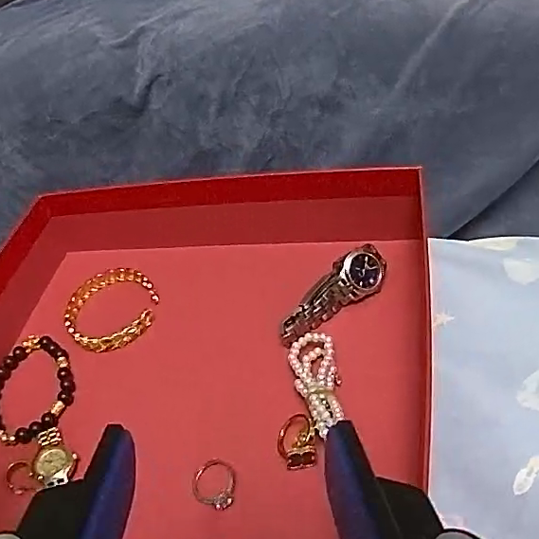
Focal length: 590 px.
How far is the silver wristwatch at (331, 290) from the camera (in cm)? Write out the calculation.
Physical size ≈ 6.1 cm
Endpoints: (285, 319), (384, 259)
Size in the image = √((384 − 285)² + (319 − 259)²) = 116 px
Distance = focal length × physical size ÷ size in the image = 590 × 6.1 ÷ 116 = 31.0 cm
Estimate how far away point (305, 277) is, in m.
0.323
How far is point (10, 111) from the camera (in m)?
0.870
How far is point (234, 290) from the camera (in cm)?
32.9
